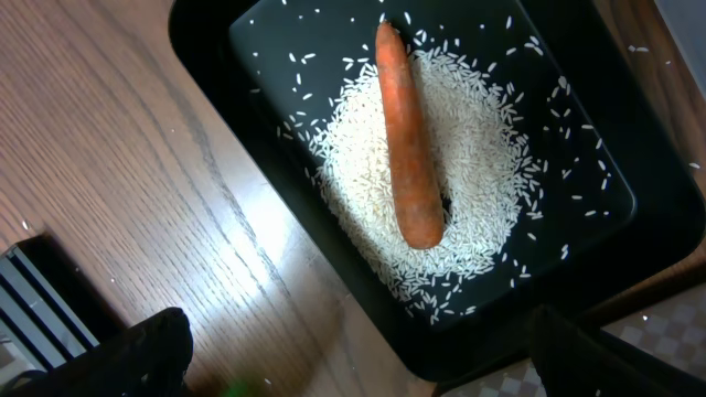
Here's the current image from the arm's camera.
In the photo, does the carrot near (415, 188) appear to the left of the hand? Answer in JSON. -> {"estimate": false}
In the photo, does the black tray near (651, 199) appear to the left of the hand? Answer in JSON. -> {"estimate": false}
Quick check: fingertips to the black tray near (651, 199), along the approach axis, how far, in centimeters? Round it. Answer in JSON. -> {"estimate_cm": 12}
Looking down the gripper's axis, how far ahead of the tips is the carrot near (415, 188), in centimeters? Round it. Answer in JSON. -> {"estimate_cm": 12}
